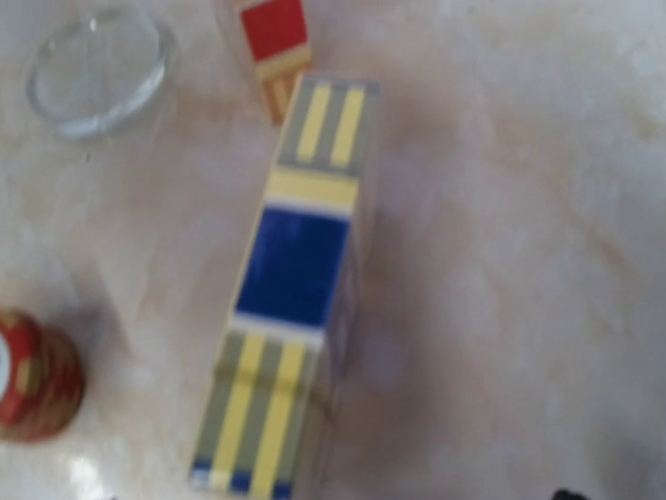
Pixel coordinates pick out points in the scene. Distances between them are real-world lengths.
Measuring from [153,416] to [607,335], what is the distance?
0.146 metres

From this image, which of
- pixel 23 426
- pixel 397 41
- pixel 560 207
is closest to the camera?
pixel 23 426

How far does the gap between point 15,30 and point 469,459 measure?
268 mm

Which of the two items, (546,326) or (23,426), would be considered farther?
(546,326)

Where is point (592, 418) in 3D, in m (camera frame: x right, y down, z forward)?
(0.080, 0.051, 0.151)

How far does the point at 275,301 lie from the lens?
0.102 meters

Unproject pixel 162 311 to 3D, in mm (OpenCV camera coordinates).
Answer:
(-56, 20, 171)

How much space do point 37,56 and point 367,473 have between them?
222 millimetres

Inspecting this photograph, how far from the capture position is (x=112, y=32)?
0.714ft

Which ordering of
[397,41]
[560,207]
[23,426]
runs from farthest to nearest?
[397,41] > [560,207] > [23,426]

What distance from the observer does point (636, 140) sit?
0.607 feet

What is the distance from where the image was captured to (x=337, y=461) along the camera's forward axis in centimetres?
15.1

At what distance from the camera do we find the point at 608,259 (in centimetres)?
16.9

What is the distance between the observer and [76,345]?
6.62 inches

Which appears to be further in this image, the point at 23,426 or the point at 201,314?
the point at 201,314

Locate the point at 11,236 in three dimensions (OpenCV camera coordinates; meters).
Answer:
(-0.122, -0.005, 0.185)

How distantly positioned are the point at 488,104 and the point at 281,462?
6.04 inches

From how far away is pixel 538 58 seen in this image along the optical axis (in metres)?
0.201

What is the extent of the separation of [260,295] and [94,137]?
13.6 centimetres

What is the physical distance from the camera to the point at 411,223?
0.178 metres

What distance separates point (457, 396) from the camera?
0.513 feet

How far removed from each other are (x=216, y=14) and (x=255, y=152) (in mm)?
73

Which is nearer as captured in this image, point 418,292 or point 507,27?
point 418,292
